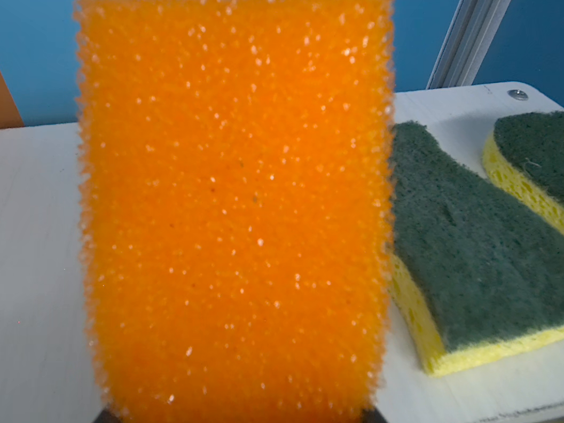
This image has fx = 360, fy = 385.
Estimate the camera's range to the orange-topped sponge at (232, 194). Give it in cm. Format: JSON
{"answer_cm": 6.9}

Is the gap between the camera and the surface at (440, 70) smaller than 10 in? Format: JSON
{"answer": false}

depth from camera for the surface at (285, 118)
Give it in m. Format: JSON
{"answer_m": 0.072}

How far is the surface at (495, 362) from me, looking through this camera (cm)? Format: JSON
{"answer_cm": 14.6}

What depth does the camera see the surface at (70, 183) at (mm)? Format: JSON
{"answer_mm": 187}

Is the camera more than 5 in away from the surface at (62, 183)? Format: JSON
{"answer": true}

